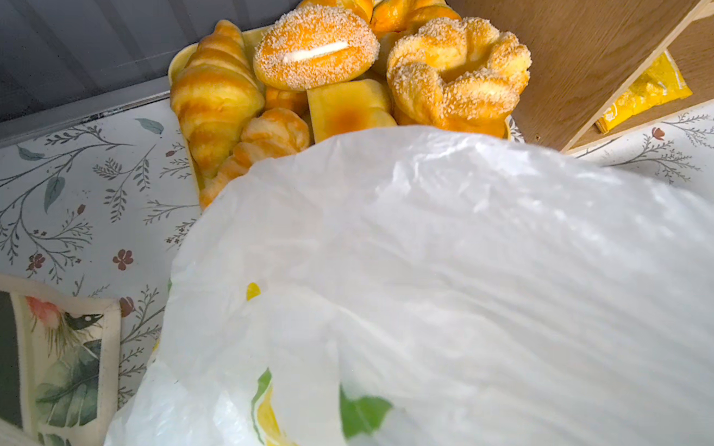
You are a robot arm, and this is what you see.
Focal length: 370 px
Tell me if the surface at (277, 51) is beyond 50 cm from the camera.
No

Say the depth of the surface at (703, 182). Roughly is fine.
37 cm

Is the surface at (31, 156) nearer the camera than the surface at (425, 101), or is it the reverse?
The surface at (425, 101)

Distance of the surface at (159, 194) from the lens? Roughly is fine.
35 cm

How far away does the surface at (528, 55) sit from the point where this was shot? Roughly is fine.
30 cm

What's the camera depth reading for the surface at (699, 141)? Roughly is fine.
38 cm

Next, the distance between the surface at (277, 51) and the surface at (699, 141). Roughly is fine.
45 cm

